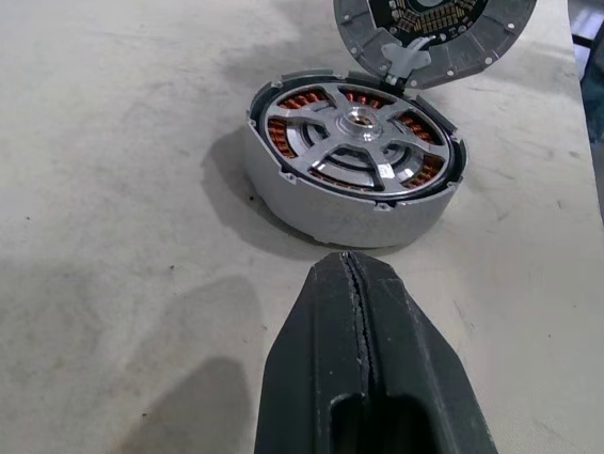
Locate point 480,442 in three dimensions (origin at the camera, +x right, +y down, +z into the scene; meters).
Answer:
(0.024, 0.029, 0.056)

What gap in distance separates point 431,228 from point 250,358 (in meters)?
0.096

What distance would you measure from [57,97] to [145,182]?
0.071m

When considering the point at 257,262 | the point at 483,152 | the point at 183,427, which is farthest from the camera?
the point at 483,152

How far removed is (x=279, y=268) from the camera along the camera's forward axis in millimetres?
147

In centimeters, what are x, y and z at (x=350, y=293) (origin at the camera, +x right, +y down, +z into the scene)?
(0.9, 1.2, 7.6)

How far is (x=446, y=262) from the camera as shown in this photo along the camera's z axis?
160mm

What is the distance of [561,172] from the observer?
21.6 centimetres

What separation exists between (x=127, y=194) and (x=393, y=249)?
3.98 inches

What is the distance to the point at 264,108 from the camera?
0.555 feet

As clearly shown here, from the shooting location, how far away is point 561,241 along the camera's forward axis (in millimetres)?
178

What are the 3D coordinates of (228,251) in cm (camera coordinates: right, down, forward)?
(-2.5, 0.9, 14.9)

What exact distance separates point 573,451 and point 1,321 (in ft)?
0.530

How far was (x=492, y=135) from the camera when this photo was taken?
0.228 meters

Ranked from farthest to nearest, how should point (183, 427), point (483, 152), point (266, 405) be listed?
point (483, 152) → point (183, 427) → point (266, 405)

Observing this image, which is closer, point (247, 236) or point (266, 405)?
point (266, 405)

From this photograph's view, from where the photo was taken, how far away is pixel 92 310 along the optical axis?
12.2cm

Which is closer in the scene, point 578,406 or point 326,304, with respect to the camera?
point 326,304

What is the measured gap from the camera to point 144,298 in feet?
0.418

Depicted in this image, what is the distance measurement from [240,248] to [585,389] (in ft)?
0.394

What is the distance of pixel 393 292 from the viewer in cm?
7.6

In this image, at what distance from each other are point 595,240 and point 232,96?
0.606 feet

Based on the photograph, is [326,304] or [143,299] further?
[143,299]
